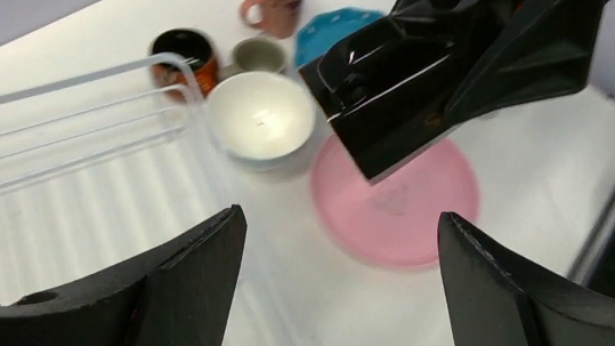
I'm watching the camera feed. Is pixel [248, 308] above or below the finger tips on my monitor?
below
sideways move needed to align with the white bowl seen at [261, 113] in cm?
left by 11.3
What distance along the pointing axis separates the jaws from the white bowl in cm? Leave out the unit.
30.8
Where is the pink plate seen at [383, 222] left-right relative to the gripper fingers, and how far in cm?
right by 3.3
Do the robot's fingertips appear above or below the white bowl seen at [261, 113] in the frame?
below
